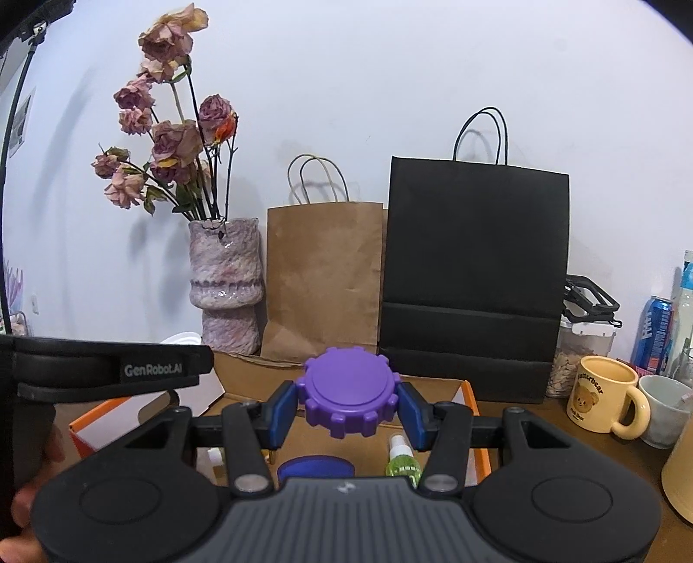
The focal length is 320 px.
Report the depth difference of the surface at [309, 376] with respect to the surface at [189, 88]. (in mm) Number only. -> -384
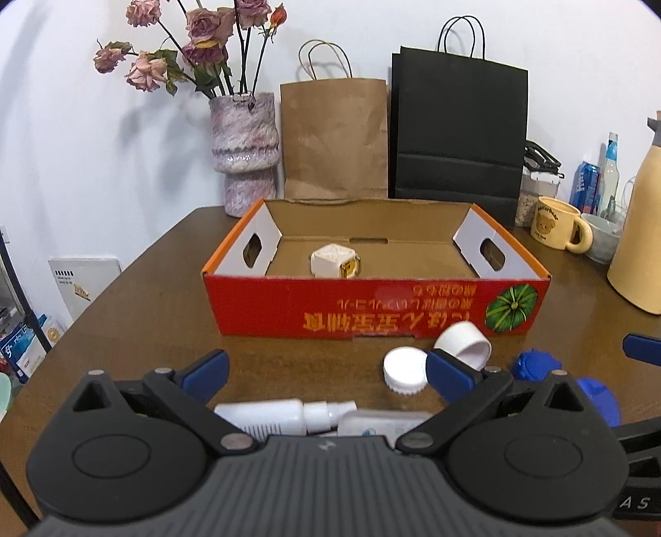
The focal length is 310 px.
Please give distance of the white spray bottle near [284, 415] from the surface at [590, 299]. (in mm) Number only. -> 440
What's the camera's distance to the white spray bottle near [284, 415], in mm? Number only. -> 187
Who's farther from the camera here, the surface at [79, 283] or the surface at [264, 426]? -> surface at [79, 283]
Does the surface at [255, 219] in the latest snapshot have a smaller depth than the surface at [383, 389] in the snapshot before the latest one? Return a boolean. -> false
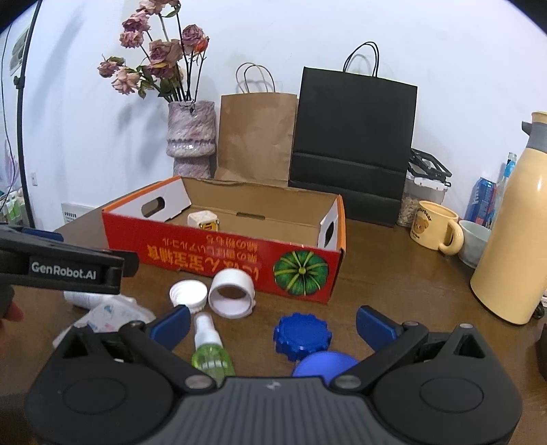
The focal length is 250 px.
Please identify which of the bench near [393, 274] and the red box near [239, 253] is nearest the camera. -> red box
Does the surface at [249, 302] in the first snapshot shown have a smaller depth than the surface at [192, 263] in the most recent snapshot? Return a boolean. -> false
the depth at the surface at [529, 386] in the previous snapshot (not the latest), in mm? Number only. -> 80
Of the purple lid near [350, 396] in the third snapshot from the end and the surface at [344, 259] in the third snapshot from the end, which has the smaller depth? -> purple lid near [350, 396] in the third snapshot from the end
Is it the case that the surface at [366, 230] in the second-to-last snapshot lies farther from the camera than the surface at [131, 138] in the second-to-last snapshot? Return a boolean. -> false
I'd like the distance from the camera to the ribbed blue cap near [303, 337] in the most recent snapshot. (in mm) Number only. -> 218
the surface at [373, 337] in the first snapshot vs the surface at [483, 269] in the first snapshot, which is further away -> surface at [373, 337] in the first snapshot
